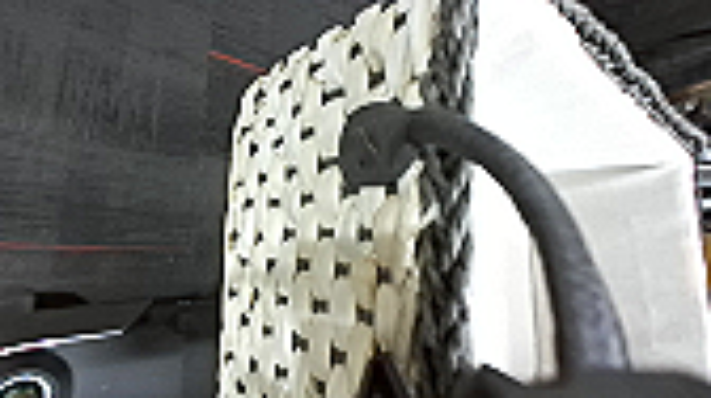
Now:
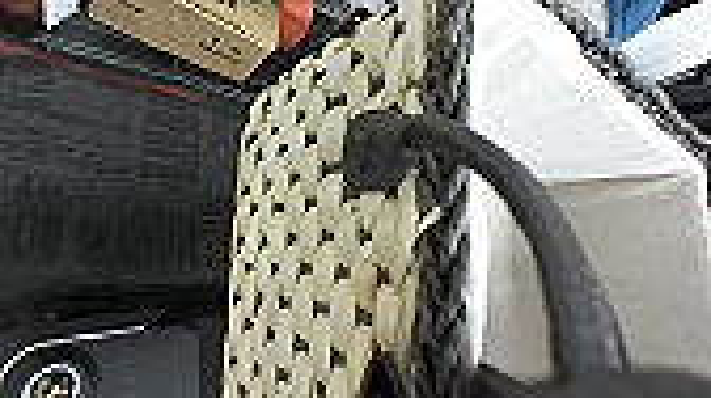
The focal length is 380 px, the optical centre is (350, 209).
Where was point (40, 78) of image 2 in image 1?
out of view
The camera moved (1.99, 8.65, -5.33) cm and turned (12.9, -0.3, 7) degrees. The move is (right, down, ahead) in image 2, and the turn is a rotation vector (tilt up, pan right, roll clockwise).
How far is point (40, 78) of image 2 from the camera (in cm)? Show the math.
Same point in image 1: out of view, so can't triangulate
Depth by eye ~ 71.9 cm
